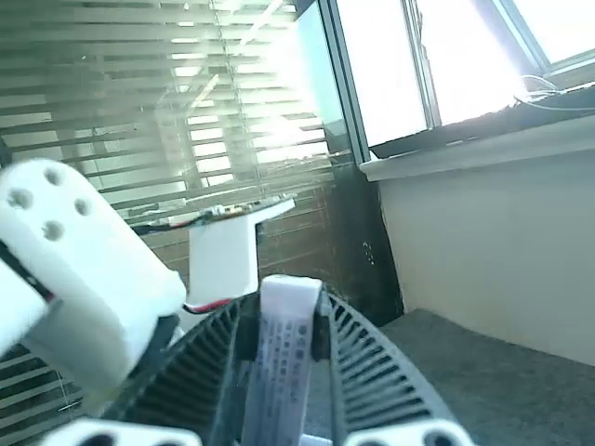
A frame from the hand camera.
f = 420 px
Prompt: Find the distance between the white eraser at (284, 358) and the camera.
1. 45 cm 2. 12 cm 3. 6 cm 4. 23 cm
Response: 2.

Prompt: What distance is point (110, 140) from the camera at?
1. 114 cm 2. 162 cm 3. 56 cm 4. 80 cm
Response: 3.

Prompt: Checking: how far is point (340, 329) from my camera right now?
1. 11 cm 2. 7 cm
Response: 1.

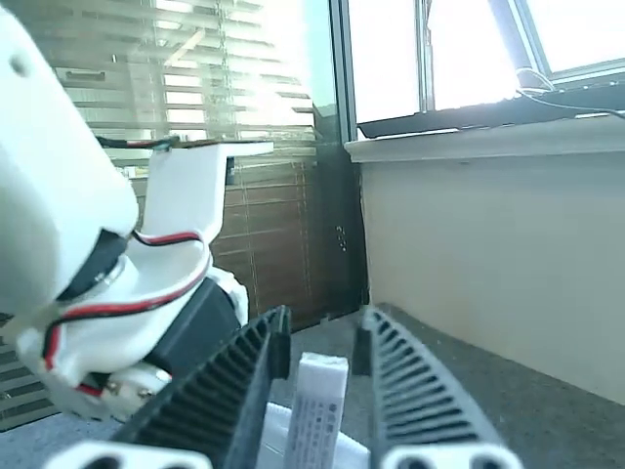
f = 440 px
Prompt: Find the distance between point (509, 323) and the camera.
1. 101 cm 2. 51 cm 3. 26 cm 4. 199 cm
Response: 2.

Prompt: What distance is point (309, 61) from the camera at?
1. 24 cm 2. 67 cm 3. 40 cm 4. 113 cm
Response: 2.

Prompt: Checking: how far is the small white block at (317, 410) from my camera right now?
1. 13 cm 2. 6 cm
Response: 1.

